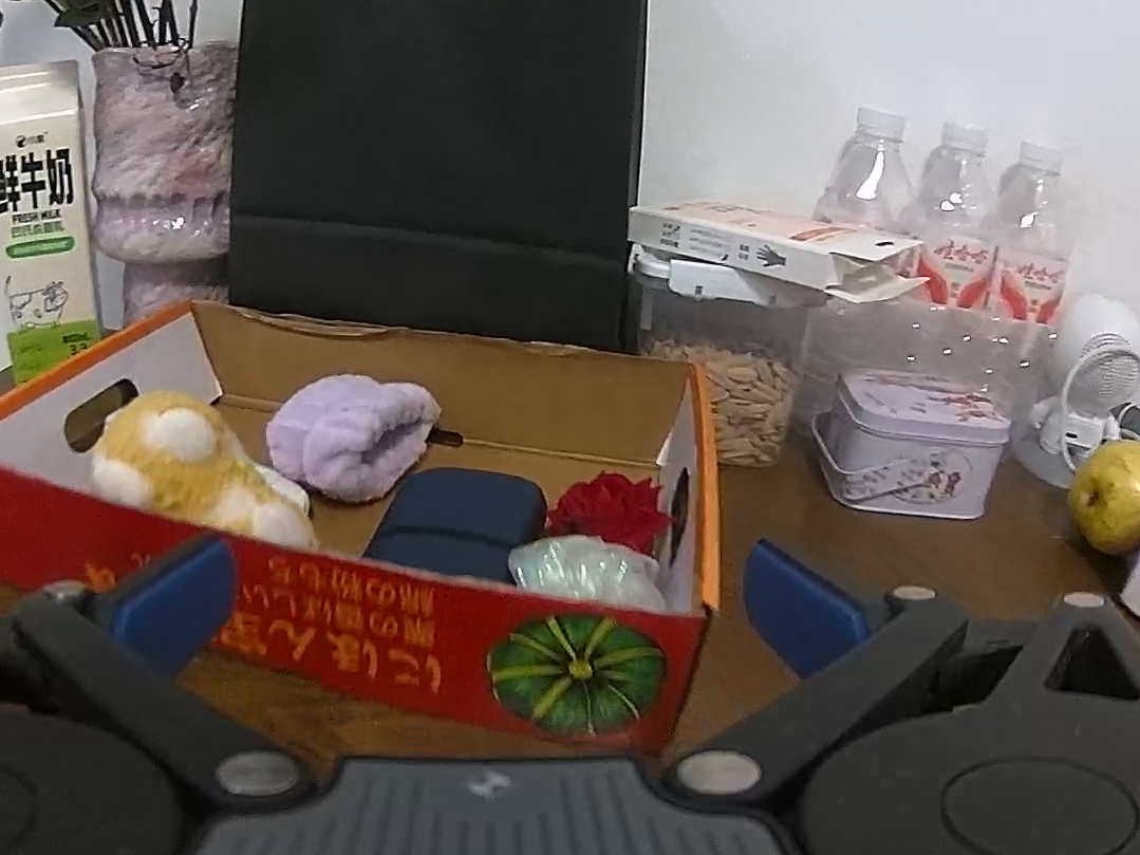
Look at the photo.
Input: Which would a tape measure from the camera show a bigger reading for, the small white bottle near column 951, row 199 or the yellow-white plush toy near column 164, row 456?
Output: the small white bottle
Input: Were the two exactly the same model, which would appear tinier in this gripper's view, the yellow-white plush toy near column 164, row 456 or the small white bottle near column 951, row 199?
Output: the small white bottle
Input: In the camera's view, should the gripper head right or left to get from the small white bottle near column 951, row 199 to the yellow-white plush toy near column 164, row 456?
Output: left
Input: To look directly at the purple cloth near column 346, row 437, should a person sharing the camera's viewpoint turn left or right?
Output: left
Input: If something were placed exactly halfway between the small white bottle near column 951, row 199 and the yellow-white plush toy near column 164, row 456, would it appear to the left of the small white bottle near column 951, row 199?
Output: yes
